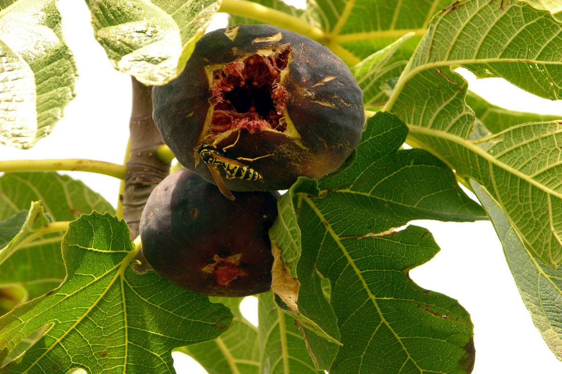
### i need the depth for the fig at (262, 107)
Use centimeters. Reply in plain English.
That's 21.1 cm.

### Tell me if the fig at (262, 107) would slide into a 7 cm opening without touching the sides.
yes

